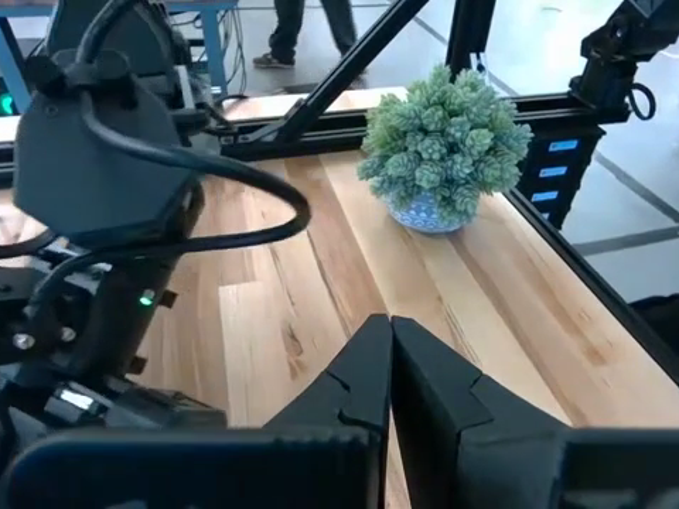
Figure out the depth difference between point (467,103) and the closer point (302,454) 33.3 centimeters
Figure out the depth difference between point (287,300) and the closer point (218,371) 5.3 centimeters
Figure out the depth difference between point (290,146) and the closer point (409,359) 47.6 centimeters
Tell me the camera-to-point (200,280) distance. 40.1 centimeters
